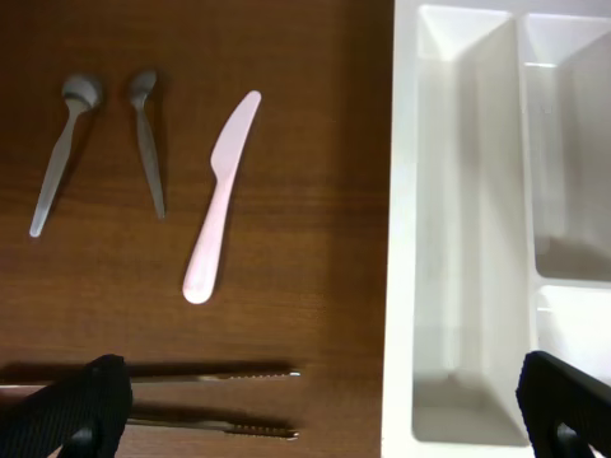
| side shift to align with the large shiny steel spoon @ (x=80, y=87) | 19.5 cm to the left |
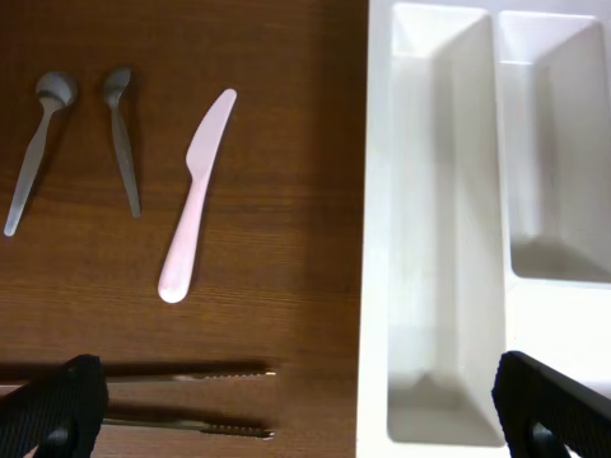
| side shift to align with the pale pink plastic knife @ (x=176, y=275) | 9.0 cm to the left |
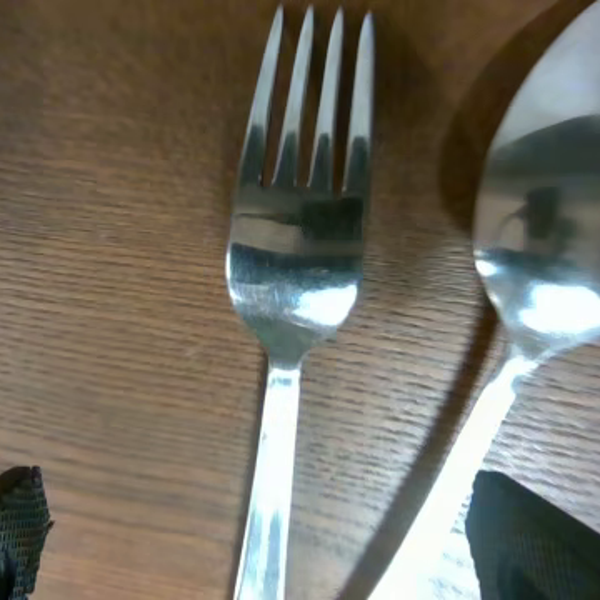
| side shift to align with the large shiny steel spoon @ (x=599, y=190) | 6.3 cm to the right |
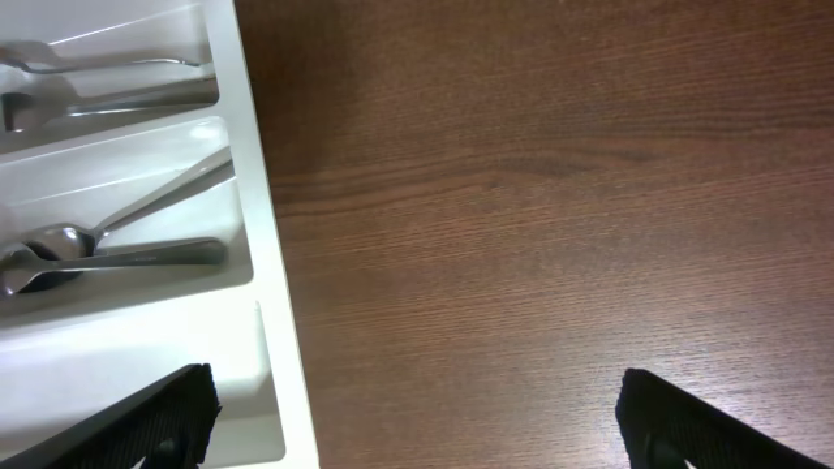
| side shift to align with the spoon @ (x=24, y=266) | 27.7 cm to the left |
